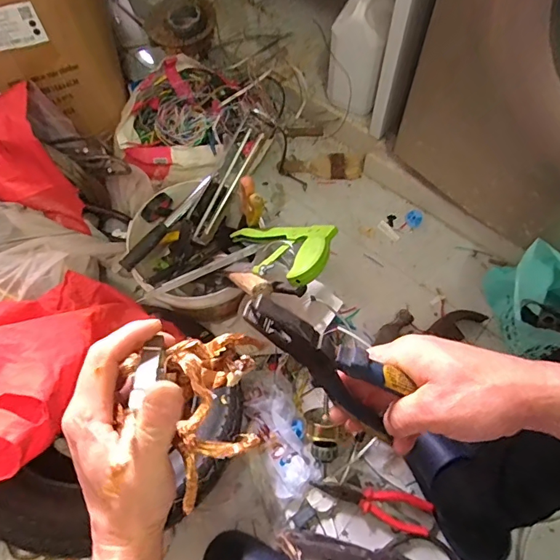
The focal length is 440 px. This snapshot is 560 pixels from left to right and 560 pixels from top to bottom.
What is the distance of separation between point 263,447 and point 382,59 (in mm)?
688

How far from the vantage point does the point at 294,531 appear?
2.290 ft

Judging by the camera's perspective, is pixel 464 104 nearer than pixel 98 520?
No

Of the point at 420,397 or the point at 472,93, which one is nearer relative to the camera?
the point at 420,397

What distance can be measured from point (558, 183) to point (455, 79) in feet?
0.663

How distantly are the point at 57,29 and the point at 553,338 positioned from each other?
86.8cm

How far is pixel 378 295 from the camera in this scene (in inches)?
34.33

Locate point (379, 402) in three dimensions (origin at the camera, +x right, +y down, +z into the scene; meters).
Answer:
(0.081, 0.099, 0.359)

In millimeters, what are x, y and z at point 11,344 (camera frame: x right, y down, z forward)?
(-320, 77, 528)

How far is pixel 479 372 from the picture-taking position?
28.6cm

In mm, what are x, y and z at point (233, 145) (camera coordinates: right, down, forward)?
(-82, -237, 779)

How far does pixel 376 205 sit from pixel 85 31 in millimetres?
613

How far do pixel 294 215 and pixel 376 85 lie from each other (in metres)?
0.288

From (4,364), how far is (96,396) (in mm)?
317

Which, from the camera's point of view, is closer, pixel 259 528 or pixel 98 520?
pixel 98 520

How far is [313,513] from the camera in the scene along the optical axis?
710 mm

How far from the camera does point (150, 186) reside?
815 millimetres

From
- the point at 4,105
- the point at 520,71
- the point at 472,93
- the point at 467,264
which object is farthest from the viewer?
the point at 467,264

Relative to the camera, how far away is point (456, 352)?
0.979 ft

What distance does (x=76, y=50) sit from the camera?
73.3 cm

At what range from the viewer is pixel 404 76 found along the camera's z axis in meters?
0.736

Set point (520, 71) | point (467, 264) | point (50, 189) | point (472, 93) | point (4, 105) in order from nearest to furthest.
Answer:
point (520, 71), point (472, 93), point (4, 105), point (50, 189), point (467, 264)

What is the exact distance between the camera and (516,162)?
624mm
